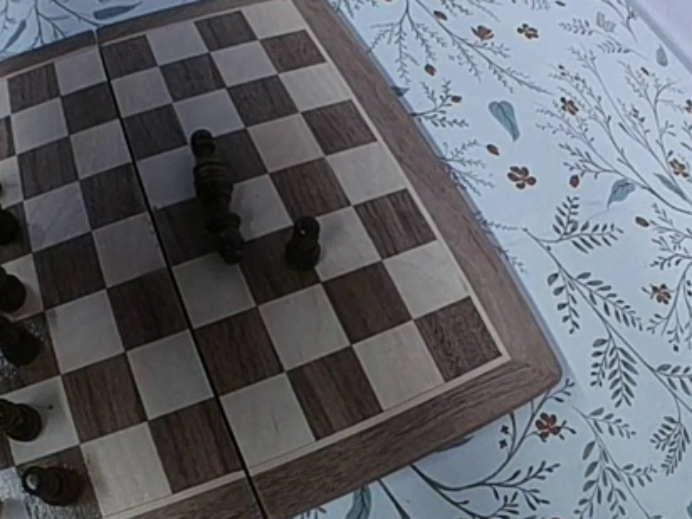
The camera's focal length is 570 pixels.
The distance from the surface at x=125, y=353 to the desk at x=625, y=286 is 26 centimetres.
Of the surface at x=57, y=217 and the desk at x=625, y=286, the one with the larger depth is the desk at x=625, y=286.
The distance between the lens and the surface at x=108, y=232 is 24 centimetres.
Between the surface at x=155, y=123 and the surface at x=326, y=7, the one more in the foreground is the surface at x=155, y=123.
